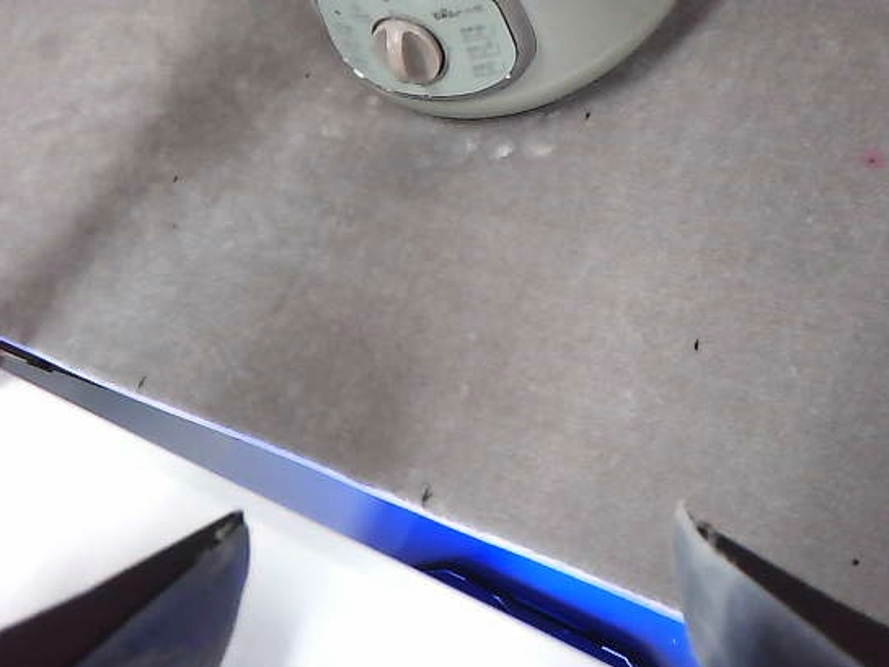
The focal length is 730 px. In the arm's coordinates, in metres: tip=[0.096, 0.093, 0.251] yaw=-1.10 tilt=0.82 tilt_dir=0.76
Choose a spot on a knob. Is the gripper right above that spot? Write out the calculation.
Knob: at (406, 48)
Spot straight below the gripper: (626, 655)
Error right in the image ≈ -0.080 m
Error up in the image ≈ 0.289 m
Image right, in the arm's axes = (cos(yaw), sin(yaw)) = (cos(-1.10), sin(-1.10)) = (0.454, -0.891)
Image up, in the arm's axes = (-sin(yaw), cos(yaw)) = (0.891, 0.454)
Move = error right × image right + error up × image up = -0.080 × (0.454, -0.891) + 0.289 × (0.891, 0.454) = (0.221, 0.202) m
New position = tip + move = (0.096, 0.093) + (0.221, 0.202) = (0.317, 0.295) m
Distance to move = √(0.221² + 0.202²) = 0.299 m
Lined up (within 0.02 m)? 0.299 ≥ 0.02, so no
